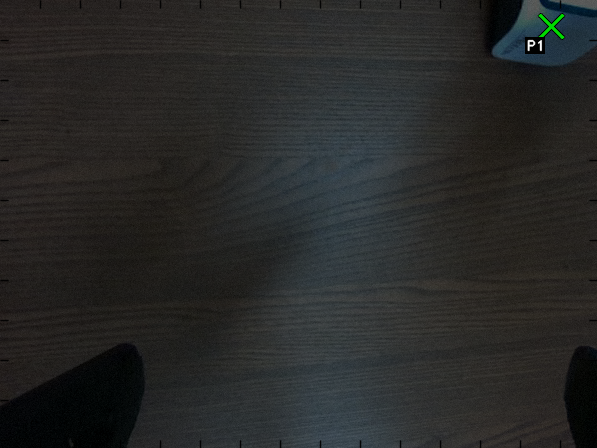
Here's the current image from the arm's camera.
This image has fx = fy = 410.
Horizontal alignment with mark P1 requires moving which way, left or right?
Right.
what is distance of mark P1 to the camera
34.4 centimeters.
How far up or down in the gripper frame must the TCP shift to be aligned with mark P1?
Up 7.4 centimeters.
